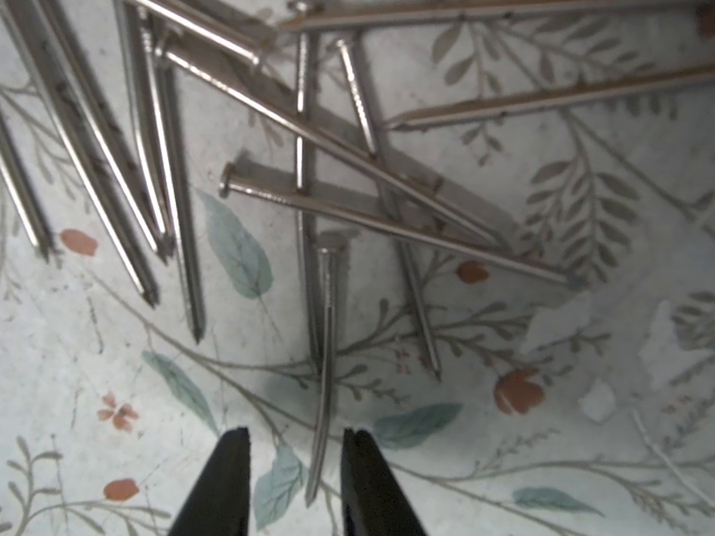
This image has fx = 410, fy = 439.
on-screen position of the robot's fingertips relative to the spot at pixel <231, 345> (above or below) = Below.
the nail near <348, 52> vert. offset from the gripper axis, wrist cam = Up: 3.1 inches.
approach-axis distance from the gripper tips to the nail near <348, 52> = 0.8 inches.
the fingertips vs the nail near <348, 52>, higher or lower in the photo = Lower.
